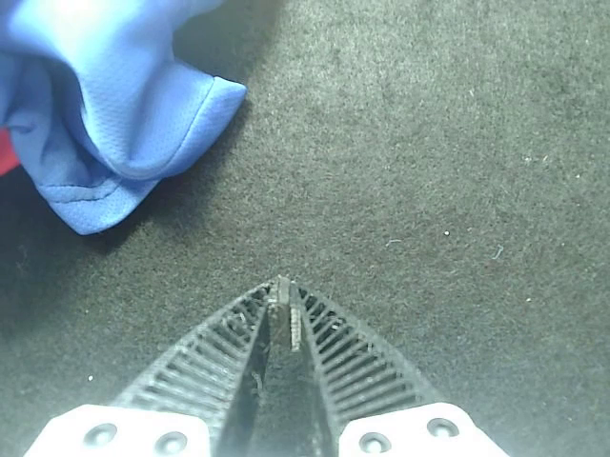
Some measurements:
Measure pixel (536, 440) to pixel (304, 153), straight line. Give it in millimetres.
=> 112 millimetres.
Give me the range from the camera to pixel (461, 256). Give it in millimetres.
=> 133 millimetres.
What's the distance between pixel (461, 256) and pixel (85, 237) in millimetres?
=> 123 millimetres.
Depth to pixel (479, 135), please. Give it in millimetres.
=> 136 millimetres.
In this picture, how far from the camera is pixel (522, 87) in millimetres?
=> 136 millimetres.
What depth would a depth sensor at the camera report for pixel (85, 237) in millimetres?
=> 144 millimetres.
